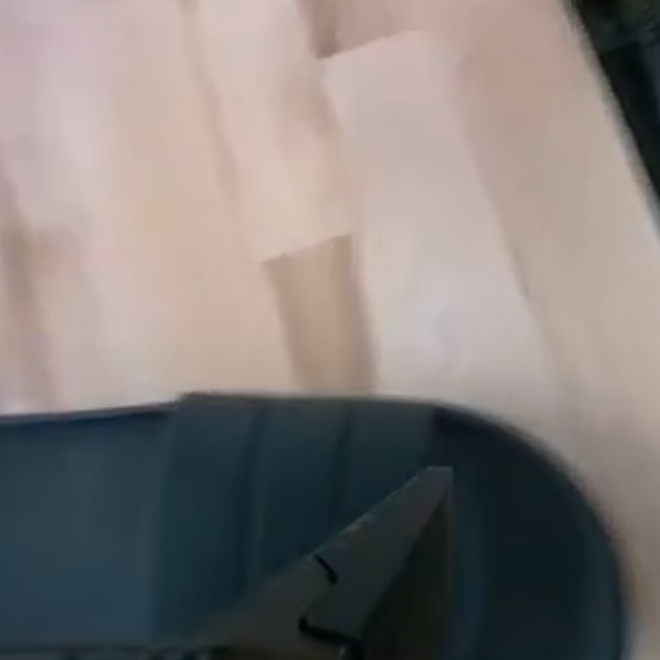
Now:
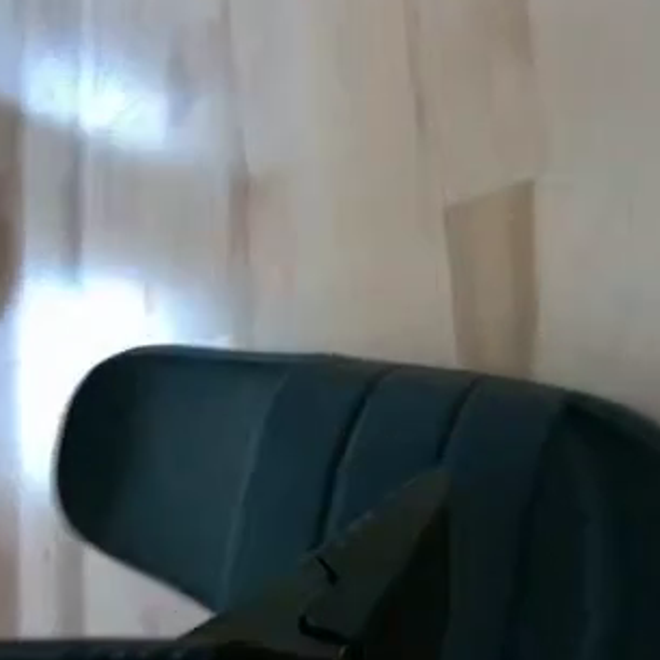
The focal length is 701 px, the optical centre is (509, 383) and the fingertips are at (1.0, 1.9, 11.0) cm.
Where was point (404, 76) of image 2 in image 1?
[207, 141]
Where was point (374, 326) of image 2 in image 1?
[202, 367]
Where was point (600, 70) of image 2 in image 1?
[399, 147]
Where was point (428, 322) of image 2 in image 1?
[260, 358]
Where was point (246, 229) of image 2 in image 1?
[28, 285]
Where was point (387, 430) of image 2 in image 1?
[290, 462]
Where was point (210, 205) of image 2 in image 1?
out of view
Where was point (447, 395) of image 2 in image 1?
[333, 424]
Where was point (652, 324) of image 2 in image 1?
[473, 344]
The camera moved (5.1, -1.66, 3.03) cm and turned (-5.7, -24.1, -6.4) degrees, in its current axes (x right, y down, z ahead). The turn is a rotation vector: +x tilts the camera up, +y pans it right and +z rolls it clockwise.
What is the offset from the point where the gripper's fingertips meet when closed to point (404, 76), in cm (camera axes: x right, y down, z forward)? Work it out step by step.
Match in image 1: (207, 141)
Lens distortion: small
Corrected for the turn = (207, 141) rotated by (5.7, 24.1, 6.4) degrees = (544, 66)
Parallax in x = 544 - 404 = 140 px
Pixels from centre = 544 - 509 = 35 px
Depth = (focal length * move right - pixels from centre * move ahead) / parallax = (701 * 5.1 - 35 * 3.03) / 140 = (3575.1 - 106.05) / 140 = 3469.05 / 140 = 24.8 cm
Right of the camera = (x - centre x) * depth / focal length = (404 - 509) * 24.8 / 701 = -3.7 cm
Down from the camera = (y - centre y) * depth / focal length = (76 - 383) * 24.8 / 701 = -10.9 cm
From the fingertips = (right, down, depth) - fingertips = (-3.7, -10.9, 24.8) - (1.0, 1.9, 11.0) = (-4.7, -12.8, 13.8) cm
Is that point where the fingertips would close? no
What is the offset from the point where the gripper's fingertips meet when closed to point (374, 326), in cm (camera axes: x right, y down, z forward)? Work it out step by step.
Match in image 1: (202, 367)
Lens distortion: small
Corrected for the turn = (202, 367) rotated by (5.7, 24.1, 6.4) degrees = (520, 284)
Parallax in x = 520 - 374 = 146 px
Pixels from centre = 520 - 509 = 11 px
Depth = (focal length * move right - pixels from centre * move ahead) / parallax = (701 * 5.1 - 11 * 3.03) / 146 = (3575.1 - 33.33) / 146 = 3541.77 / 146 = 24.3 cm
Right of the camera = (x - centre x) * depth / focal length = (374 - 509) * 24.3 / 701 = -4.7 cm
Down from the camera = (y - centre y) * depth / focal length = (326 - 383) * 24.3 / 701 = -2.0 cm
From the fingertips = (right, down, depth) - fingertips = (-4.7, -2.0, 24.3) - (1.0, 1.9, 11.0) = (-5.7, -3.9, 13.3) cm
Is that point where the fingertips would close? no
